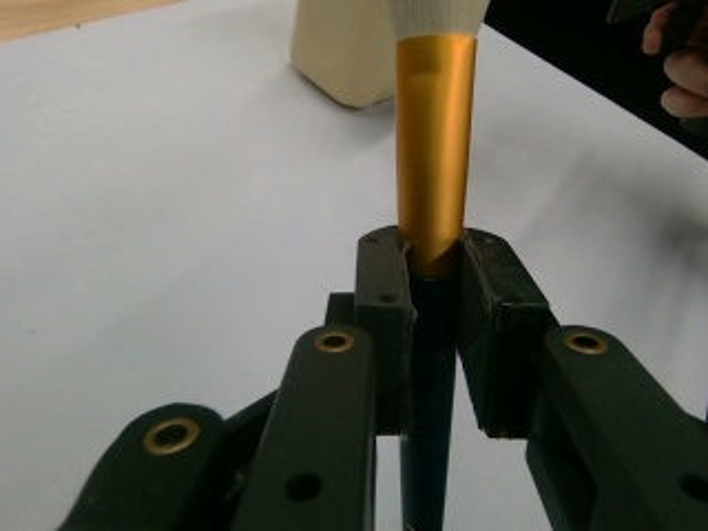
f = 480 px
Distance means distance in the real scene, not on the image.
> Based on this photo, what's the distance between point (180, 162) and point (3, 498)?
7.6 in
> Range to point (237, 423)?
2.7 in
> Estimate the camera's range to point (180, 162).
11.9 in
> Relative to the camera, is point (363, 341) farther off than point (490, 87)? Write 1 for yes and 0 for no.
0
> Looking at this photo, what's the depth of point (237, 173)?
12.1 in
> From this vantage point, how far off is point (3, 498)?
7.1 in
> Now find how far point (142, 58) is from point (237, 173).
5.0 in
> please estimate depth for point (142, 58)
13.8 in
